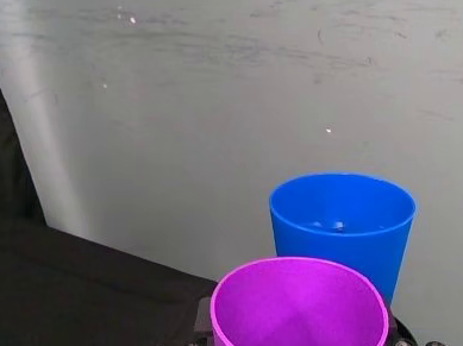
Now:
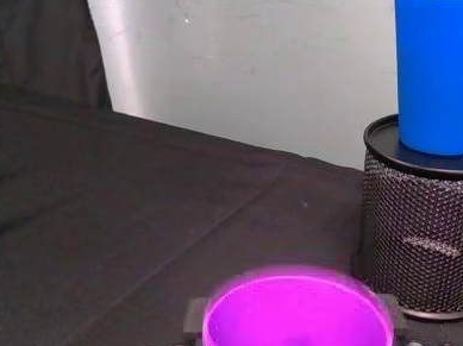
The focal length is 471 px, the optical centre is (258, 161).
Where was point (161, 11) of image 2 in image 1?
[76, 74]
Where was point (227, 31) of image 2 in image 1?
[148, 98]
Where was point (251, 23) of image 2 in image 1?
[172, 90]
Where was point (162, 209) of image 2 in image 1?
out of view
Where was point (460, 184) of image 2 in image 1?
out of view
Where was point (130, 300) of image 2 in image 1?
out of view
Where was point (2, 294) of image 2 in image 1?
out of view
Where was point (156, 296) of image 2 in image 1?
out of view
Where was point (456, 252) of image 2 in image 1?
out of view
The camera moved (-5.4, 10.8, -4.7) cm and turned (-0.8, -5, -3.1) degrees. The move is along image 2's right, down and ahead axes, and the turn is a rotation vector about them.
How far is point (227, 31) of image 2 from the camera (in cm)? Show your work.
In image 1: (148, 98)
Lens distortion: small
With the camera's turn undone = (148, 98) rotated by (0.8, 5, 3.1) degrees = (194, 88)
Parallax in y = 88 - 31 = 57 px
Pixels from centre = 88 - 161 = -73 px
Depth = (focal length × move down - pixels from centre × move ahead) / parallax = (471 × 10.8 - (-73) × (-4.7)) / 57 = (5086.8 - 343.1) / 57 = 4743.7 / 57 = 83.2 cm
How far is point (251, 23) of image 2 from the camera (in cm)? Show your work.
In image 1: (172, 90)
Lens distortion: small
With the camera's turn undone = (172, 90) rotated by (0.8, 5, 3.1) degrees = (218, 81)
Parallax in y = 81 - 23 = 58 px
Pixels from centre = 81 - 161 = -80 px
Depth = (focal length × move down - pixels from centre × move ahead) / parallax = (471 × 10.8 - (-80) × (-4.7)) / 58 = (5086.8 - 376) / 58 = 4710.8 / 58 = 81.2 cm
